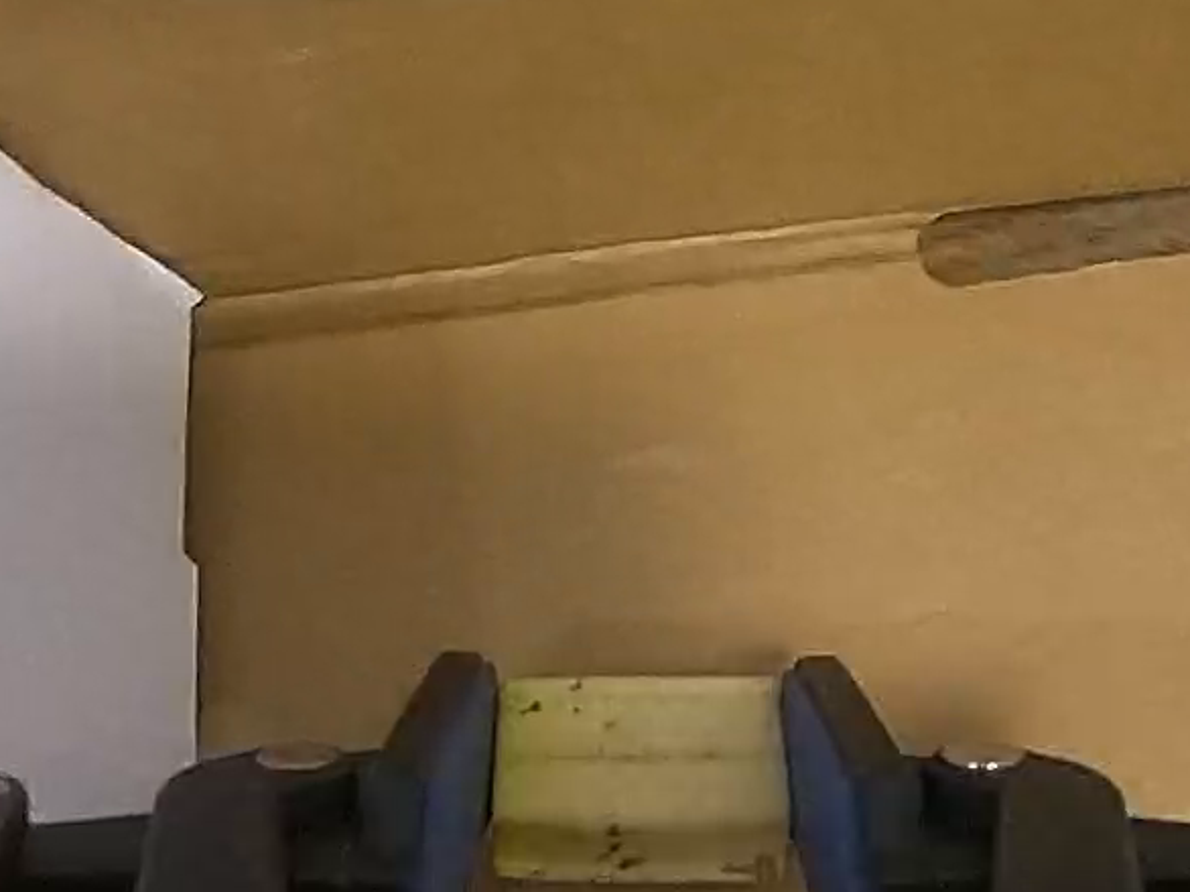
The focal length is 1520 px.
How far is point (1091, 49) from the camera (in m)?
0.193
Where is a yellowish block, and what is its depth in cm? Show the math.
Location: (634, 773)
Edge pixels: (639, 675), (639, 884)
Size in the image = 884 − 675 = 209 px
Actual size ≈ 2.2 cm
Distance = focal length × actual size / size in the image = 1520 × 2.2 / 209 = 16.0 cm
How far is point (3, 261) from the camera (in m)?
0.174
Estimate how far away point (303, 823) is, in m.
0.101
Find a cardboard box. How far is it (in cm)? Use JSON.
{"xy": [1061, 460], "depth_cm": 20.0}
